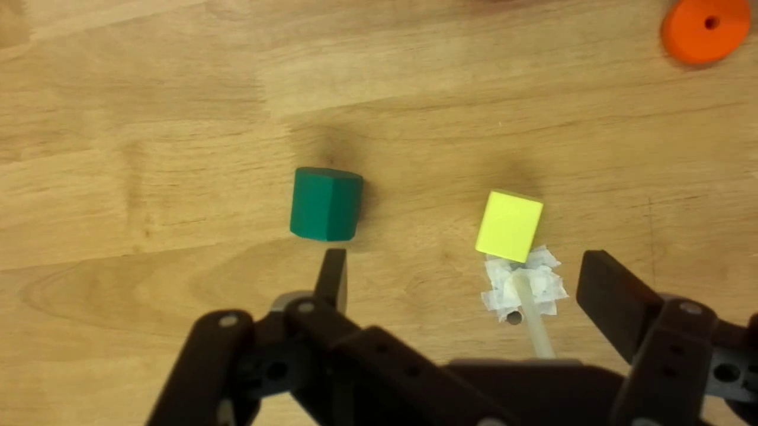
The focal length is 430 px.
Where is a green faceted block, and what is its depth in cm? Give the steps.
Location: (327, 205)
Opposite edges: (292, 201), (361, 208)
Apparent size = sqrt((361 - 292)**2 + (208 - 201)**2) = 69 px
Real size ~ 4.0 cm
Distance = focal length * real size / apparent size = 430 * 4.0 / 69 = 24.9 cm
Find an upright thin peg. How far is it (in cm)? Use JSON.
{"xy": [534, 323], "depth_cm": 21.6}
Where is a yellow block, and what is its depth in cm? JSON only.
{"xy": [510, 226], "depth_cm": 23.2}
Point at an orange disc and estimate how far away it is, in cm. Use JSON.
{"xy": [706, 30], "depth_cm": 22.0}
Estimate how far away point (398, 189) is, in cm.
26.9
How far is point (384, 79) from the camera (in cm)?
26.0
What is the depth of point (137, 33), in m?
0.28
